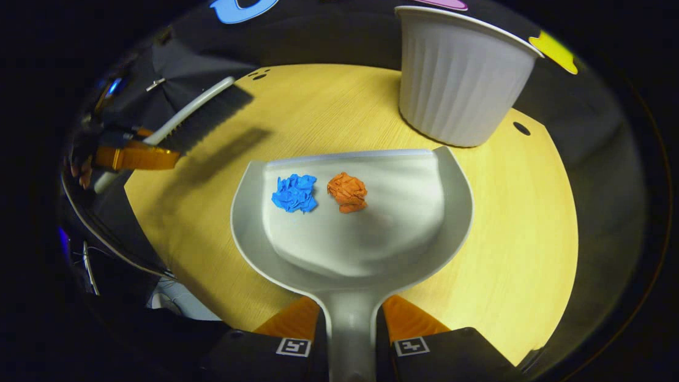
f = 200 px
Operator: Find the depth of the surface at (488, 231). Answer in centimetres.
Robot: 15.6 centimetres
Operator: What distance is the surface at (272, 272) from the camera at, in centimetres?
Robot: 12.2 centimetres
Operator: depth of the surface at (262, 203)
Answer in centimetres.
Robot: 18.1 centimetres
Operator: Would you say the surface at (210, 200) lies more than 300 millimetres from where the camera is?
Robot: No
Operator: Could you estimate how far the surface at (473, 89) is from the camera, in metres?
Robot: 0.144 metres
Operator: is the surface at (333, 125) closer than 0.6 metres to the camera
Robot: Yes
